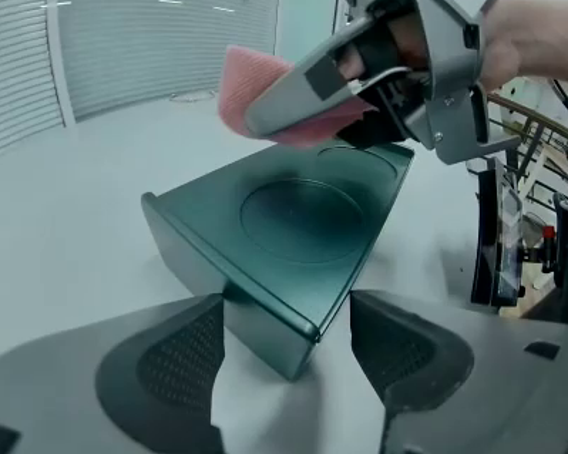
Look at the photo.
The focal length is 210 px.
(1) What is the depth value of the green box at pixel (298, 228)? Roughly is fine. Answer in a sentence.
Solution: Relative to the camera, the green box at pixel (298, 228) sits at a depth of 128 mm.
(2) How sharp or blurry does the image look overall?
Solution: The image looks somewhat soft and slightly blurry.
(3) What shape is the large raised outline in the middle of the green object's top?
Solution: Round, like a circle
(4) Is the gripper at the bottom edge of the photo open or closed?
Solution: Open
